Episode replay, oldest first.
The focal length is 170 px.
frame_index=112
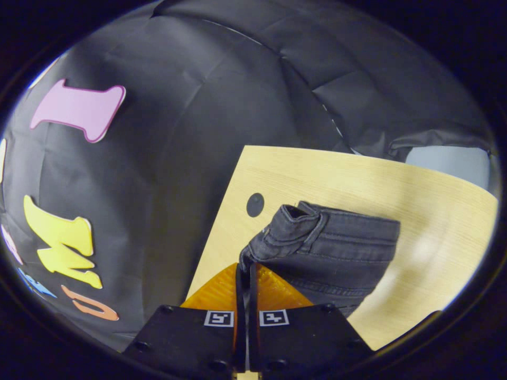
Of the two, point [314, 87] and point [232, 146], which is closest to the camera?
point [232, 146]
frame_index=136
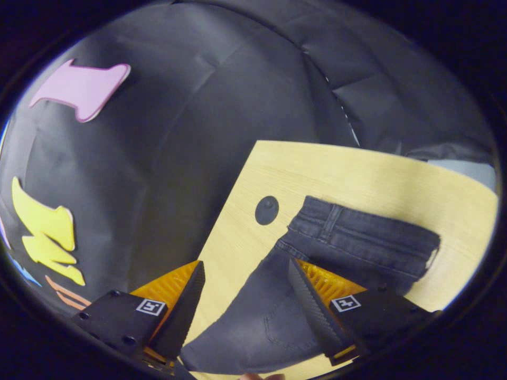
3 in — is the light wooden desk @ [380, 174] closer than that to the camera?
no
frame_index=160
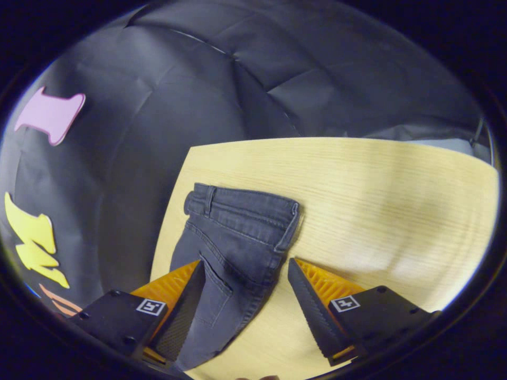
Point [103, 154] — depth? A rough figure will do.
approximately 12 in
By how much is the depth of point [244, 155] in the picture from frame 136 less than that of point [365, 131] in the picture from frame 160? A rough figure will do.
10 in
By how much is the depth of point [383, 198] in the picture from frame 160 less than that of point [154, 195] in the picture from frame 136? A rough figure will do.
8 in
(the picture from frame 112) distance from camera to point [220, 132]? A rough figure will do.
approximately 18 in
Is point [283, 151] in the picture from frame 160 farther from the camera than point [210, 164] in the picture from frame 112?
no
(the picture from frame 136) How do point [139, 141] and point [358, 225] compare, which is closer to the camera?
point [358, 225]
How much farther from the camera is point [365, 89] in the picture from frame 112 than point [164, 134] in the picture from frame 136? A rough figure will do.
6 in
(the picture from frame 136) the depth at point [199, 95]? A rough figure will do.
approximately 13 in
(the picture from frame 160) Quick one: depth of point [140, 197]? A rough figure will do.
approximately 15 in
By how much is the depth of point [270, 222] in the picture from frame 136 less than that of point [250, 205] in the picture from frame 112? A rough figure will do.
4 in
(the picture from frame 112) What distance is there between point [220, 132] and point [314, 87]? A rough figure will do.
approximately 19 in
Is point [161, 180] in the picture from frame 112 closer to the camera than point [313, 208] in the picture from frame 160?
no
